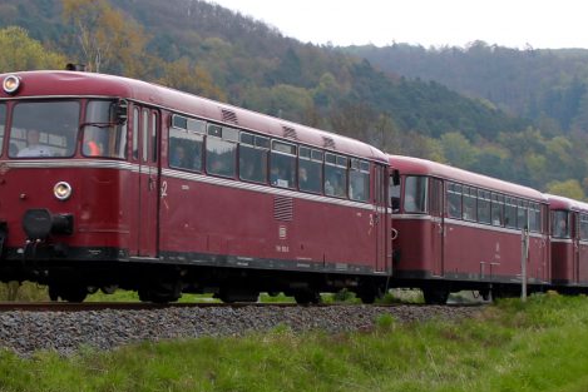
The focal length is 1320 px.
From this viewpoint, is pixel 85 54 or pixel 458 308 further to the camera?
pixel 85 54

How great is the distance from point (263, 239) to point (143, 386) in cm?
823

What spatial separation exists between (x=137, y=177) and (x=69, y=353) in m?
4.48

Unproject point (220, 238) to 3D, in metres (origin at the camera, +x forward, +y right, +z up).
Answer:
(20.25, -1.14, -0.66)

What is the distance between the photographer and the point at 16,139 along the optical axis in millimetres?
17788

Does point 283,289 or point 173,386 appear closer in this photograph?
point 173,386

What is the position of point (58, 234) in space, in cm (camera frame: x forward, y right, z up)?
(1712, -309, -51)

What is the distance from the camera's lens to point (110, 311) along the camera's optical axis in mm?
16524

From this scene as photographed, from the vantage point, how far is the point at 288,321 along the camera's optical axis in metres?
19.7

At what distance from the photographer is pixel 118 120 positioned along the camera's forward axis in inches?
683

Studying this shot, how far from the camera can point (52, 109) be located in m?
17.7

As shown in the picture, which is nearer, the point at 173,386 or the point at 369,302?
the point at 173,386

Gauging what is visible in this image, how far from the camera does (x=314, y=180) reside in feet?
79.0

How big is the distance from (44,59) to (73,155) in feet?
146

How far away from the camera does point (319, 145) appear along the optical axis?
24.5 m

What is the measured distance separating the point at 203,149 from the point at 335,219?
5668 mm

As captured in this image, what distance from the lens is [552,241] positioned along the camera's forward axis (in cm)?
4066

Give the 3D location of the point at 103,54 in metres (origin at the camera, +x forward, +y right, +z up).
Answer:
(53.21, -7.78, 5.78)

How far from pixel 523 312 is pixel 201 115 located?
37.8 feet

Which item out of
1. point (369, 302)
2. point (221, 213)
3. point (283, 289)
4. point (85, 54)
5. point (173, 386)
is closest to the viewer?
point (173, 386)

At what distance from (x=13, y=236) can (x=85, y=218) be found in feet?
3.62

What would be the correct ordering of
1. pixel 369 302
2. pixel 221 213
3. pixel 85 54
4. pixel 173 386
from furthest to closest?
pixel 85 54
pixel 369 302
pixel 221 213
pixel 173 386

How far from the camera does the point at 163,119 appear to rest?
61.2 feet
